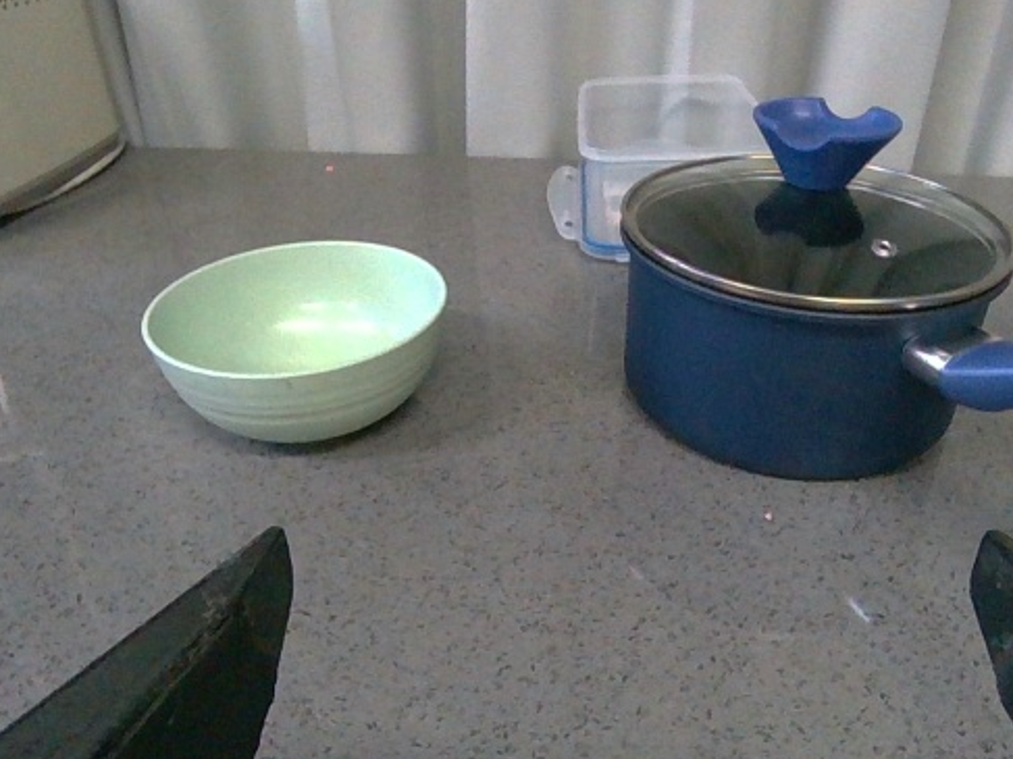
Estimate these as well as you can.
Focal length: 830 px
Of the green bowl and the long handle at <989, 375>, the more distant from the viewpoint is the green bowl.
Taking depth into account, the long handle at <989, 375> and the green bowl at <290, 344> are 321 mm apart.
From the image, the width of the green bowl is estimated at 122 mm.
